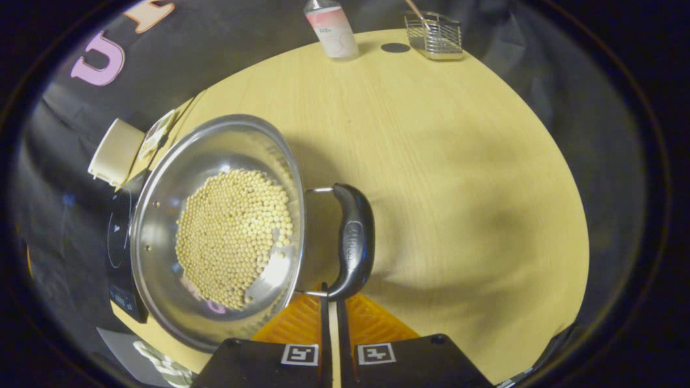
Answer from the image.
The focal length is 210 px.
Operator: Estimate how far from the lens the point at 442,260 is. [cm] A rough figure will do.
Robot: about 16 centimeters
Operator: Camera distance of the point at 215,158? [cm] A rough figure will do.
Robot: about 24 centimeters
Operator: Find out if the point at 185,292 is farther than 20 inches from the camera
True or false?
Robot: false
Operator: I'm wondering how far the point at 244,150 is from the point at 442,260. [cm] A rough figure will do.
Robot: about 24 centimeters
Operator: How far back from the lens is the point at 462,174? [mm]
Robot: about 185 millimeters
